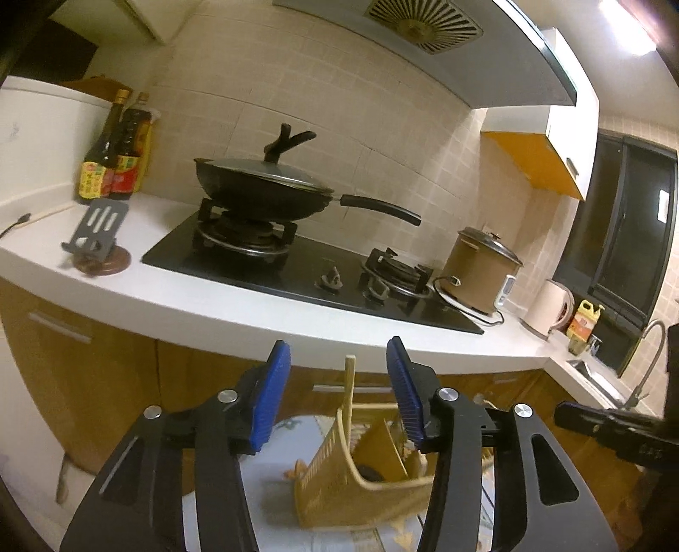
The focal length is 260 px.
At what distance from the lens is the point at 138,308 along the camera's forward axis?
229mm

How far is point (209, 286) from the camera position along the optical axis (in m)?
0.316

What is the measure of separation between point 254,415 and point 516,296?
4.679 ft

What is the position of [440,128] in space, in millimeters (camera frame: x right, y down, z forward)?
(392, -593, 829)

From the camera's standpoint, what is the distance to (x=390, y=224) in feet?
3.091

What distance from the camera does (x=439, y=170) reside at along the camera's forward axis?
904 millimetres

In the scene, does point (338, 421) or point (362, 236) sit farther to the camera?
point (362, 236)

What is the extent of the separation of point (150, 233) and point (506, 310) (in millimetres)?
1388

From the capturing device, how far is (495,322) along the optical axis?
734 millimetres

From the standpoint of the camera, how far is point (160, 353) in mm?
276

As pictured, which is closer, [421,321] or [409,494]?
[409,494]

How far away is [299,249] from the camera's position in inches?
24.78

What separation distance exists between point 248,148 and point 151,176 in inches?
13.03

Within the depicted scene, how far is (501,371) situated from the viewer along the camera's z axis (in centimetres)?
52.7

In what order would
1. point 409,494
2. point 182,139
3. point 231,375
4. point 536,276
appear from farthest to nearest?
point 536,276, point 182,139, point 231,375, point 409,494

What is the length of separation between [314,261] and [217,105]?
0.581m

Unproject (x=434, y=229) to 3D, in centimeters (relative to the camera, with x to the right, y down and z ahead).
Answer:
(39.2, -21.2, 100.8)
